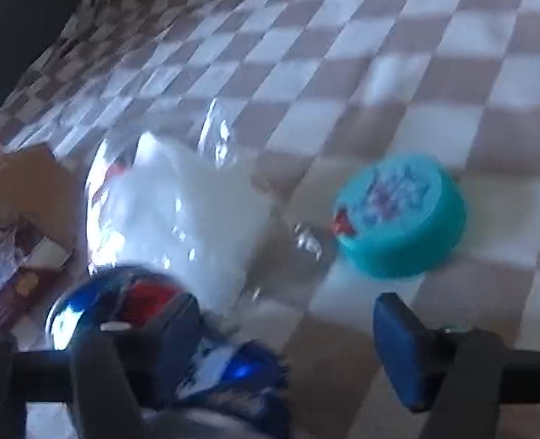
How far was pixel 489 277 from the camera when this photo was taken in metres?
0.168

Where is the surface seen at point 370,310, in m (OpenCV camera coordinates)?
(0.035, 0.032, 0.187)

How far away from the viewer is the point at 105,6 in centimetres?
73.8

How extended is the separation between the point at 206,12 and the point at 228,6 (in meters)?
0.032

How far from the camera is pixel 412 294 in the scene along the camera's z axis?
7.17 inches

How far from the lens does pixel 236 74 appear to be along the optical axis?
37.7cm

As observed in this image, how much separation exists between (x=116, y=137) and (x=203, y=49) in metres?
0.106

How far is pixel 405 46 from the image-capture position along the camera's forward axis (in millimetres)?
285

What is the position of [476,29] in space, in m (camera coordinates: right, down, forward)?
(0.108, -0.098, 0.260)

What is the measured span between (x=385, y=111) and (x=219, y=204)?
93mm

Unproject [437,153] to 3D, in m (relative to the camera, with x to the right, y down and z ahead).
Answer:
(0.070, -0.027, 0.219)

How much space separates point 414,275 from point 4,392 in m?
0.145

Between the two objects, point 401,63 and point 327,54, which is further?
point 327,54

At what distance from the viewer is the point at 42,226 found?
1.036 feet

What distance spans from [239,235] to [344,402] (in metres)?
0.087

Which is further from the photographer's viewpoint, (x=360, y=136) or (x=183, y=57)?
(x=183, y=57)

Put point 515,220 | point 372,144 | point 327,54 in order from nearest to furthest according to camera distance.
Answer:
point 515,220 < point 372,144 < point 327,54

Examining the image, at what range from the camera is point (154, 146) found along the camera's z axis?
10.10 inches

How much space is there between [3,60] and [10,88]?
0.137 ft

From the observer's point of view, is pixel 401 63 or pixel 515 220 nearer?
pixel 515 220

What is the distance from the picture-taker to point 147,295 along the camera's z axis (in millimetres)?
160

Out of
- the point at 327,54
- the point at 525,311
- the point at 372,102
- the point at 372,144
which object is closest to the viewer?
the point at 525,311

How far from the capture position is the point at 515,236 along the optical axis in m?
0.173
